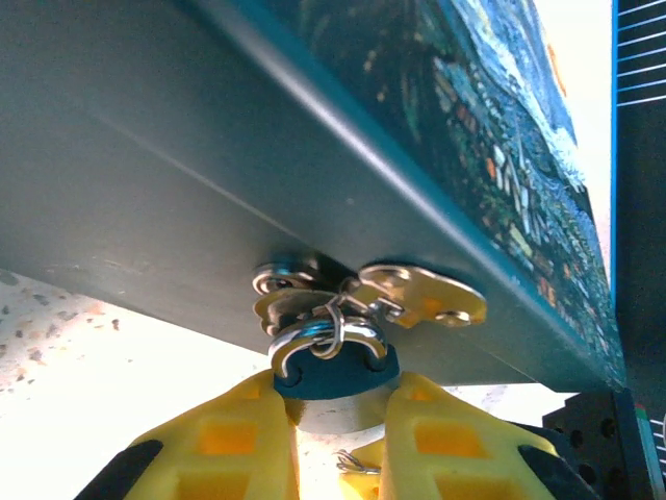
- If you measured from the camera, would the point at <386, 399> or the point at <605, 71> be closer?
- The point at <386, 399>.
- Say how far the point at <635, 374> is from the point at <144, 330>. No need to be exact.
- 66 cm.
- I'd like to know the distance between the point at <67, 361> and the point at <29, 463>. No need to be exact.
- 3 cm.
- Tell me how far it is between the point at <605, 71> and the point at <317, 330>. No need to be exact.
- 53 cm.
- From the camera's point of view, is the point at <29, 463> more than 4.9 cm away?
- Yes.
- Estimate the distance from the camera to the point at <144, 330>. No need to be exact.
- 12 cm.
